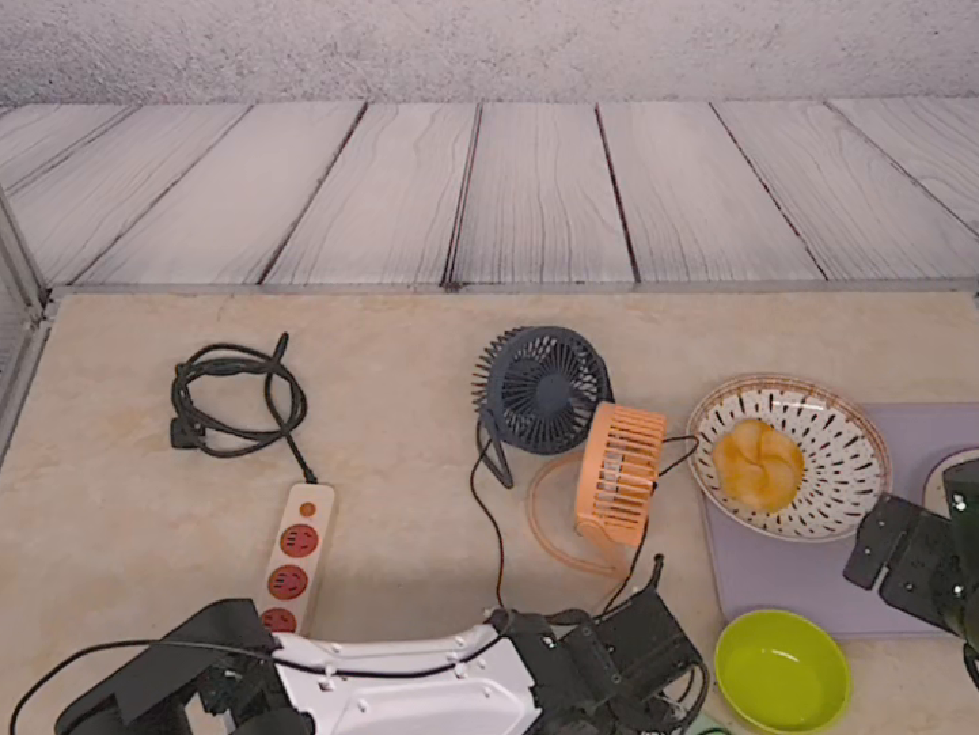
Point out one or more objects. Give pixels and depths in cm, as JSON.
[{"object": "dark blue desk fan", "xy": [538, 389], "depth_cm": 101.9}]
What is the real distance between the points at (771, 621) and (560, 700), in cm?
36.2
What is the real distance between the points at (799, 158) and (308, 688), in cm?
86.3
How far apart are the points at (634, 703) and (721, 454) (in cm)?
39.4
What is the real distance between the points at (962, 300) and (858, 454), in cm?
31.3
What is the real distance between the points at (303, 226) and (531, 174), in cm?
27.5
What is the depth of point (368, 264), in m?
1.246
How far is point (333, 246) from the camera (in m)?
1.223
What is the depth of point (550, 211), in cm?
118.5
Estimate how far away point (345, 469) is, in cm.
107.1
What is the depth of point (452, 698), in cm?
56.7
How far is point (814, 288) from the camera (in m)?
1.259
